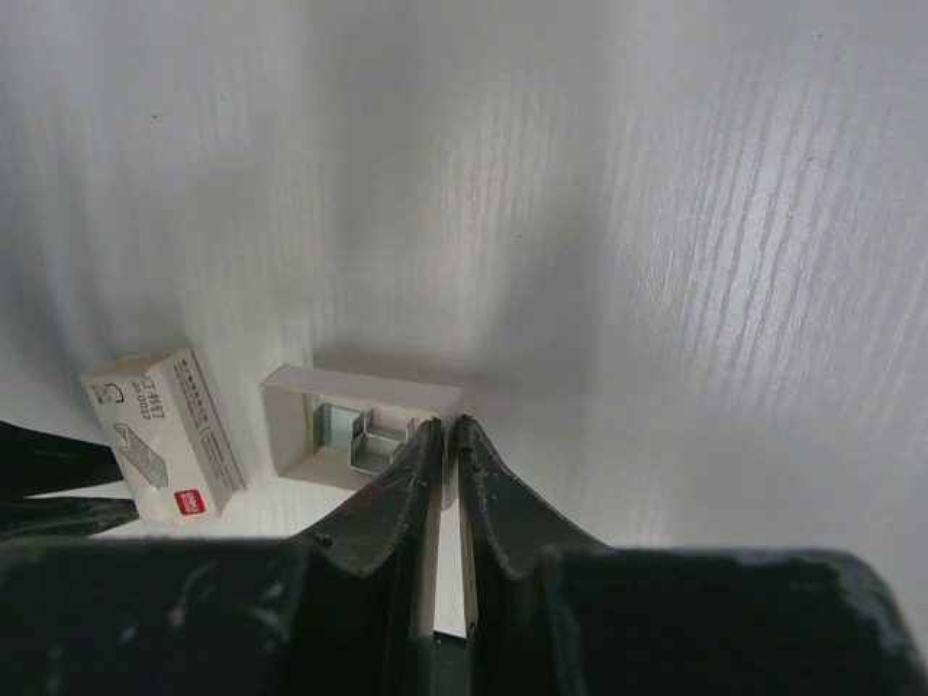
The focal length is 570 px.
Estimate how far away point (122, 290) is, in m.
0.175
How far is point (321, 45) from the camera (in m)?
0.136
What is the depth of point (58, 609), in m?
0.031
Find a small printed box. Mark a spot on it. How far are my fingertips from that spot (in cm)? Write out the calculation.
Where the fingertips would meet: pixel (449, 430), depth ~ 14.9 cm
Small printed box: pixel (152, 402), depth ~ 16.9 cm
Forward = object depth - fingertip depth = 16.9 - 14.9 = 2.0 cm
Right of the fingertips ~ -8.9 cm
Down from the fingertips ~ -0.5 cm
Straight-line distance = sqrt(forward**2 + right**2 + down**2) = sqrt(2.0**2 + (-8.9)**2 + (-0.5)**2) = 9.1 cm
